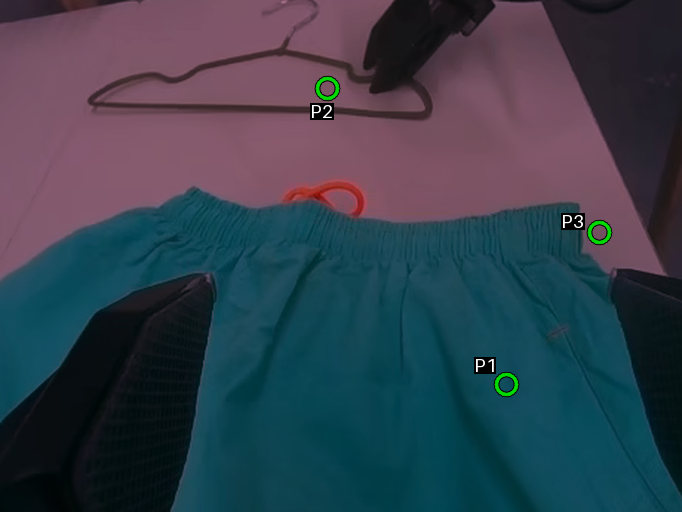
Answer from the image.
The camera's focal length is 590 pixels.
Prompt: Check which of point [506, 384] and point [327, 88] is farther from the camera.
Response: Point [327, 88]

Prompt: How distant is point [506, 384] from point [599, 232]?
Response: 10.5cm

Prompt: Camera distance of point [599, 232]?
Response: 28.7cm

